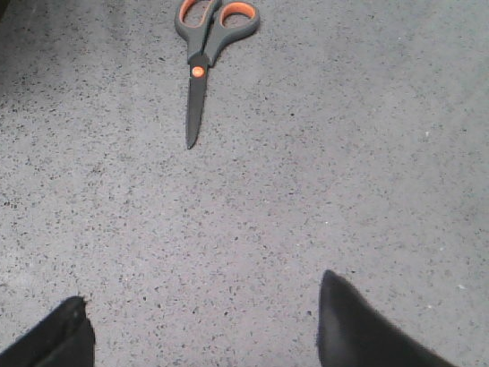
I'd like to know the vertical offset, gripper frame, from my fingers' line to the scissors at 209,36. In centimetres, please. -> 7.3 centimeters up
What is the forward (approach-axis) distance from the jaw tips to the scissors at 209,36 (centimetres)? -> 34.1 centimeters
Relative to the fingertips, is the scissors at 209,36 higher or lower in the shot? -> higher
